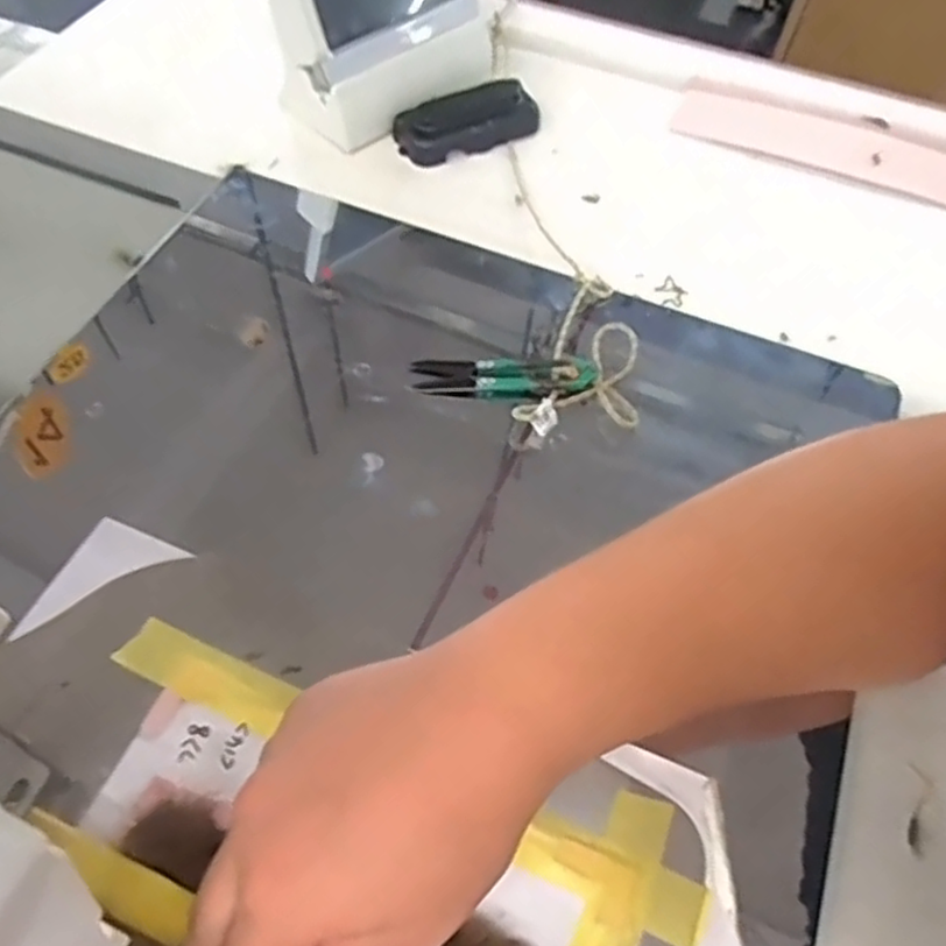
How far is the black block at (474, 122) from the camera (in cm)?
56.2
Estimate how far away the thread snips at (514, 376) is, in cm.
43.1
